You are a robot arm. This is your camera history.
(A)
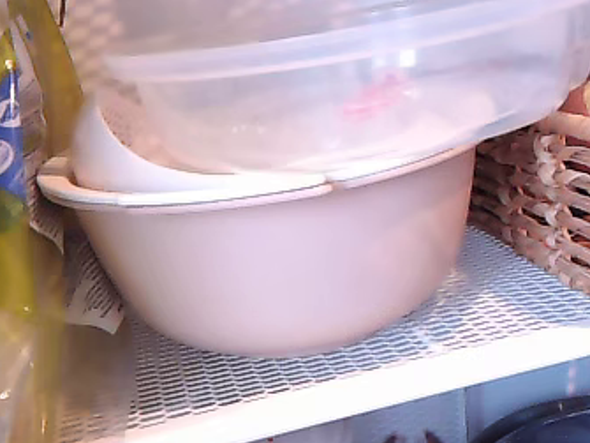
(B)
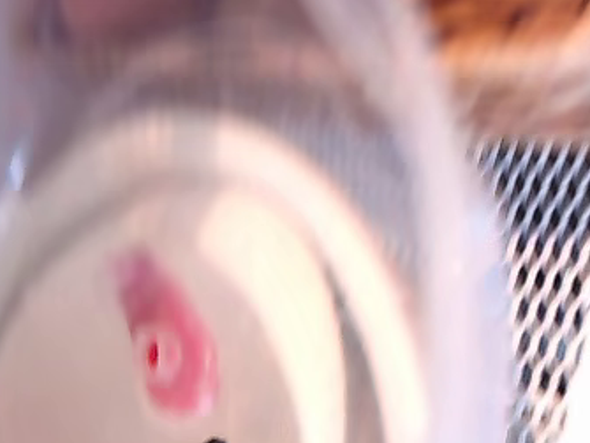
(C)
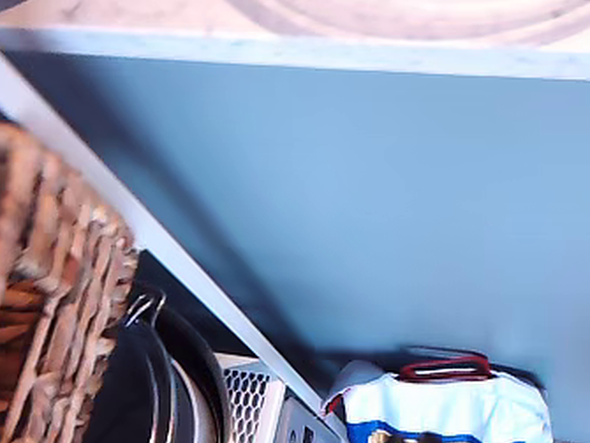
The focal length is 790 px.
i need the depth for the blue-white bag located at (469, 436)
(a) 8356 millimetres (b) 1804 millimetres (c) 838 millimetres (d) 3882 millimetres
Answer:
(c)
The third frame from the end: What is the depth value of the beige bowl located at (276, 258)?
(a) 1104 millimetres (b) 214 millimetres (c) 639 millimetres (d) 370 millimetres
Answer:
(d)
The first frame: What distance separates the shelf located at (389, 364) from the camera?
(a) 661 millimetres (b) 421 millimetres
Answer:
(b)
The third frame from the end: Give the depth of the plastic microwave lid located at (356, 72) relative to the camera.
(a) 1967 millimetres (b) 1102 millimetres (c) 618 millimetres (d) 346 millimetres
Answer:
(d)
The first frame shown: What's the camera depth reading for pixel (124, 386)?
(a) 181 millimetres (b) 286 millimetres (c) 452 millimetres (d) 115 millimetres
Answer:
(c)
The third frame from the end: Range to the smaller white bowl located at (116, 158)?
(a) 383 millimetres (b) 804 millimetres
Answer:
(a)
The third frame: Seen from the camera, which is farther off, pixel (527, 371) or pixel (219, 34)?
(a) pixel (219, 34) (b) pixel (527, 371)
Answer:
(b)
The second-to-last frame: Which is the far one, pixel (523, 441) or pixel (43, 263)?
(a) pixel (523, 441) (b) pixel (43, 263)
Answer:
(b)
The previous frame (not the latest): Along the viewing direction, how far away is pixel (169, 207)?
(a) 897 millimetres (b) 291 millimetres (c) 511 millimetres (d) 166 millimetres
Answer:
(b)
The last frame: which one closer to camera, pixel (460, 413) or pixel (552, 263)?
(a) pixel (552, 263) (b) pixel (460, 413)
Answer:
(a)
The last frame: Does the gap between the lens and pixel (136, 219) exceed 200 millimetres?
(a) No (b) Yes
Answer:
(b)
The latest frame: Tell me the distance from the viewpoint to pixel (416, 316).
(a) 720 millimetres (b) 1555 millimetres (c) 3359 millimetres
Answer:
(a)
